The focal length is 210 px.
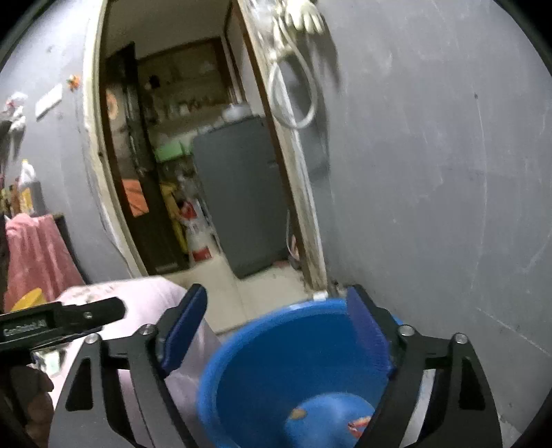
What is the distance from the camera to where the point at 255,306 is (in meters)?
0.99

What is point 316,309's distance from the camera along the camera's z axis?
0.32 metres

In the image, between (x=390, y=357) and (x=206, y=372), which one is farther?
(x=206, y=372)

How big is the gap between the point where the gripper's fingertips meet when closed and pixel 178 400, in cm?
19.5

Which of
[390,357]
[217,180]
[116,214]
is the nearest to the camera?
[390,357]

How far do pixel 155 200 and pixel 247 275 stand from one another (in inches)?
33.90

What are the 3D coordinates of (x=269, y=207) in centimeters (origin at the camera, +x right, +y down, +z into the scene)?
(-2.2, -11.9, 116.7)

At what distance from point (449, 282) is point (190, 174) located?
165.0cm

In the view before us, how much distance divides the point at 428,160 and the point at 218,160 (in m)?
0.93

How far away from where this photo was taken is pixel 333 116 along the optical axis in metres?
0.62

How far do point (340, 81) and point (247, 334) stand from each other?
0.69 metres

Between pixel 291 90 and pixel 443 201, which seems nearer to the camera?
pixel 443 201

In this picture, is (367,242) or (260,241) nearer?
(367,242)

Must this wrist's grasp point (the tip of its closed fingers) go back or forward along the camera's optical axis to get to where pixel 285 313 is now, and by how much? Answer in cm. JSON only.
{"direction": "forward", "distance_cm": 19.5}

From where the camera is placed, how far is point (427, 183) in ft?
1.25

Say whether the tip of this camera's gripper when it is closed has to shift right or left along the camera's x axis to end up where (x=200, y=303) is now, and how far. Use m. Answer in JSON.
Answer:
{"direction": "left", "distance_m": 0.038}

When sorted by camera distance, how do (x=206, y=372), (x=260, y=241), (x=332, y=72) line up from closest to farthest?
(x=206, y=372) → (x=332, y=72) → (x=260, y=241)

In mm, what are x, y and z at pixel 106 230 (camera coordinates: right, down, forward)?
(-616, 3, 607)

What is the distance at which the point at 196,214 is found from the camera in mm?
1572

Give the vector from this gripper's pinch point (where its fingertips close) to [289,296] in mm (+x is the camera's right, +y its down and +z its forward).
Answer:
(75, 287, 866)

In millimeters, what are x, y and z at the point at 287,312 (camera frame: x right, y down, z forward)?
(22, 133, 325)

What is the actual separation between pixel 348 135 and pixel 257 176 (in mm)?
610

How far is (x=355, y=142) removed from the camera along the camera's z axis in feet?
1.89

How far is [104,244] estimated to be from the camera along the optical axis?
2.007 feet

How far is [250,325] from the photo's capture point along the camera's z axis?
0.32 meters

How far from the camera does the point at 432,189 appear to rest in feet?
1.22

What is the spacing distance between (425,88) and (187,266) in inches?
67.86
